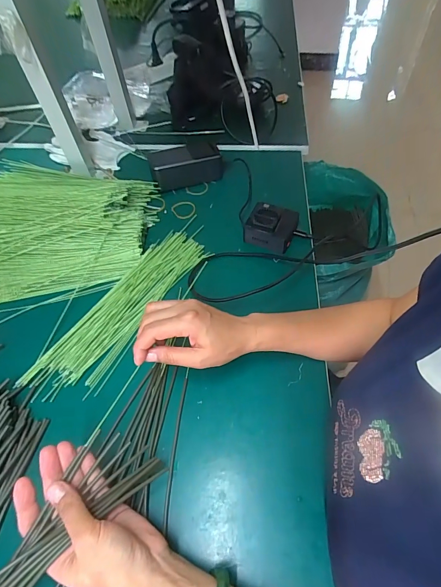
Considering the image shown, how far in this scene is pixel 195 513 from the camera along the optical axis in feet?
1.116

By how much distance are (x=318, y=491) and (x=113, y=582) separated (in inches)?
8.73

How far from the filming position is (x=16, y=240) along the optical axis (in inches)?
21.78

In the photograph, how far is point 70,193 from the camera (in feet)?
1.904

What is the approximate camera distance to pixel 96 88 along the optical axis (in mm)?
771

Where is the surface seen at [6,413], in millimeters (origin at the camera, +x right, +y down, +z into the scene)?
(-250, 147, 397)

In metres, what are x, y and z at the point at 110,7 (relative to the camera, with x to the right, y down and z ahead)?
(-0.288, -0.765, 1.060)

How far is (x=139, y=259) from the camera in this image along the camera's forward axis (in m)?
0.544

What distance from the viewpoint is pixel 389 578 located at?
0.591 feet

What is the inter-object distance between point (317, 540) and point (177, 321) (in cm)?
28.2

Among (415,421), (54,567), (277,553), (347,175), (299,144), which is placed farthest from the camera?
(347,175)

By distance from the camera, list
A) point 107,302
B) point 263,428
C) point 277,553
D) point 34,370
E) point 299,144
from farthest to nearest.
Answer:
point 299,144 → point 107,302 → point 34,370 → point 263,428 → point 277,553

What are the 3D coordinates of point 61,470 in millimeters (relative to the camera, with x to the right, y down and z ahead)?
(-151, 174, 310)

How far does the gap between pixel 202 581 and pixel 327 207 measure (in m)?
0.888

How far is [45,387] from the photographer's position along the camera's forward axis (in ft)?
1.436

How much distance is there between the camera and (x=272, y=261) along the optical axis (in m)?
0.548

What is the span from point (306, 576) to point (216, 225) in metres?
0.512

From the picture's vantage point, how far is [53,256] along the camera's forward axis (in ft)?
1.792

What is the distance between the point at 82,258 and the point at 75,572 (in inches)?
16.30

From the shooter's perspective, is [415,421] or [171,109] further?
[171,109]

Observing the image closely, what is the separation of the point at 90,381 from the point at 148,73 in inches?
30.28

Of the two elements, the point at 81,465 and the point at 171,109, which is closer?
the point at 81,465

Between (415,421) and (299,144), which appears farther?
(299,144)
